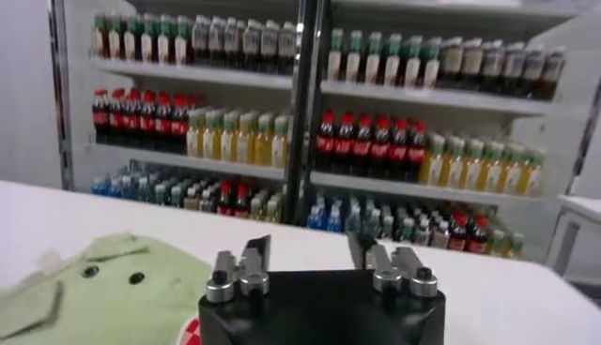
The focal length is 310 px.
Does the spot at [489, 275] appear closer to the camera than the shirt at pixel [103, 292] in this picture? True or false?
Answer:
false
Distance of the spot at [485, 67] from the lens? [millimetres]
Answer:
about 1130 millimetres
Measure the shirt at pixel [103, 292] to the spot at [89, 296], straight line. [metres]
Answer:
about 0.012 metres
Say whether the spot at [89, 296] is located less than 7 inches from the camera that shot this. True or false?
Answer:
false
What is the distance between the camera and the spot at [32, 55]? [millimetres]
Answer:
about 1863 millimetres
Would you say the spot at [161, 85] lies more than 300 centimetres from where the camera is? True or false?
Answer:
false
